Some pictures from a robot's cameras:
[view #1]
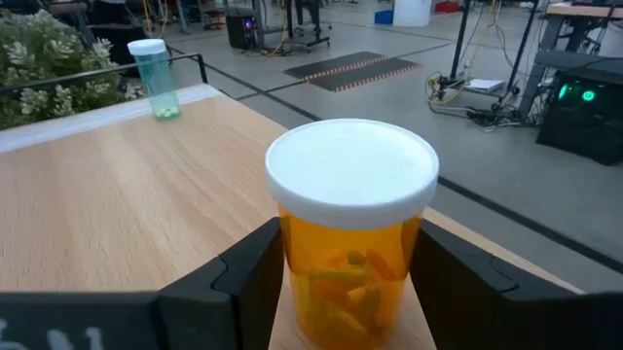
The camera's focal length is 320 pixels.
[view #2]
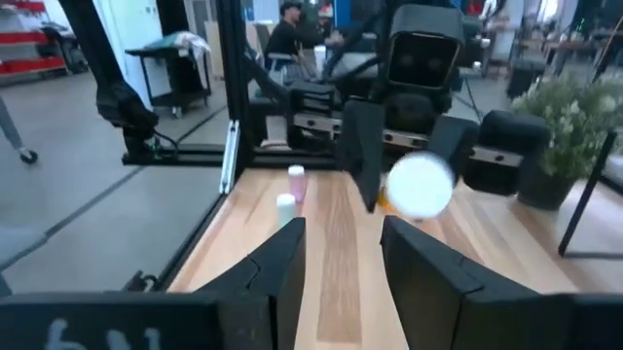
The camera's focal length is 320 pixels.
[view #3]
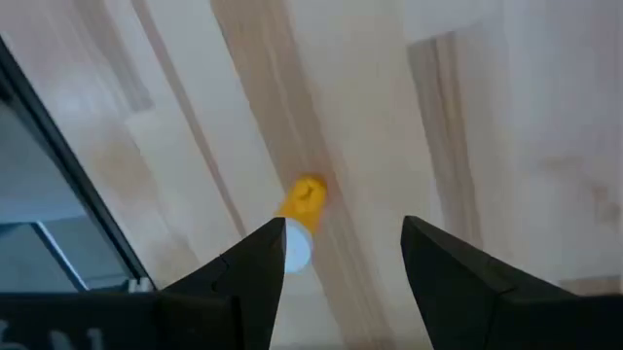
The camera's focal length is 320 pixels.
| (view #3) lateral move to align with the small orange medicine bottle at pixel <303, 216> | Left: 1.7cm. |
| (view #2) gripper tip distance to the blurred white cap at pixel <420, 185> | 4.1cm. |
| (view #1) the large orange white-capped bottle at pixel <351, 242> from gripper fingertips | 2.7cm. |
